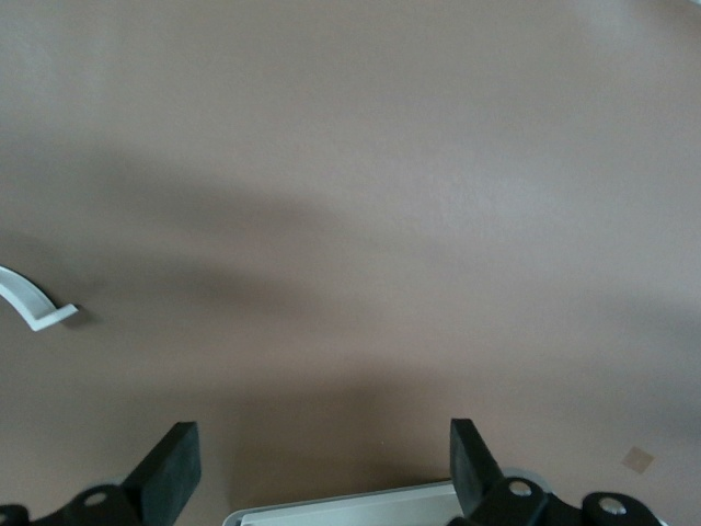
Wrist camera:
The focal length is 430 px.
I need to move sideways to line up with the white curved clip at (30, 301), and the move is 26 cm to the left.
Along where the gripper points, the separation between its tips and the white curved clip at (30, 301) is 19 cm.
